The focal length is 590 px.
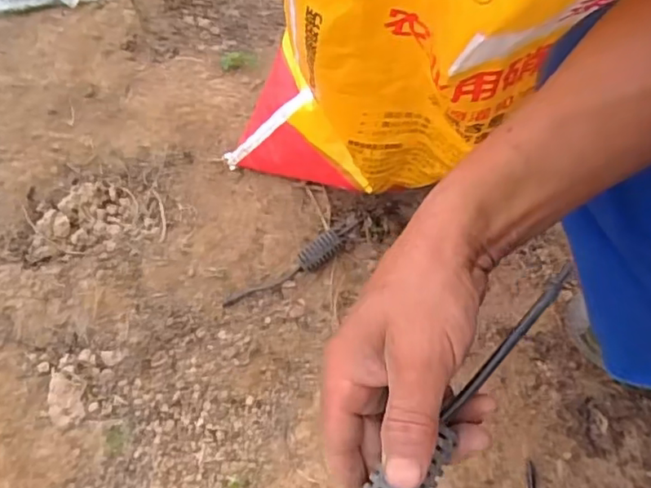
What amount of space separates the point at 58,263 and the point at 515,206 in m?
0.678

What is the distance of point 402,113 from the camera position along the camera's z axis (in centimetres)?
57.6

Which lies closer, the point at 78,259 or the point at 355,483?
the point at 355,483

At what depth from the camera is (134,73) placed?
0.896 meters

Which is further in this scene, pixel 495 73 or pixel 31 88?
pixel 31 88

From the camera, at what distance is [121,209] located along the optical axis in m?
0.823

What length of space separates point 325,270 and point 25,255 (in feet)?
1.356

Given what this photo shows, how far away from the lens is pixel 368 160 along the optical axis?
0.635 metres

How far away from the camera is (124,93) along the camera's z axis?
0.881 meters

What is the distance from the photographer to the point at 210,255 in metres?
0.774

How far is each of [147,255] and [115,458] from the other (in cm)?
25.4

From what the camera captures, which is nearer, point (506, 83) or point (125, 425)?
point (506, 83)

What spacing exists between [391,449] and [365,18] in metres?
0.323

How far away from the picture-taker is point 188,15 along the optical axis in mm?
952

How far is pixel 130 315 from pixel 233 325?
134mm

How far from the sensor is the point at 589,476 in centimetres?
60.6

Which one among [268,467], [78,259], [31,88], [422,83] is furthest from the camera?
[31,88]

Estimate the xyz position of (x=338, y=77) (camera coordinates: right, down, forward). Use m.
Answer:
(0.011, -0.148, 0.529)

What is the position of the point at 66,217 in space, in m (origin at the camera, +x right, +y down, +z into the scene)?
(-0.360, -0.037, 0.824)

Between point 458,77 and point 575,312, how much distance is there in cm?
34.5

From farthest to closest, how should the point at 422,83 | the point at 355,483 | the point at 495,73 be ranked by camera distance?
the point at 422,83
the point at 495,73
the point at 355,483

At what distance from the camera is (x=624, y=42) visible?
29.6 centimetres

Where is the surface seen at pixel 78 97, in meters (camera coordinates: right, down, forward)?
(-0.364, -0.216, 0.876)
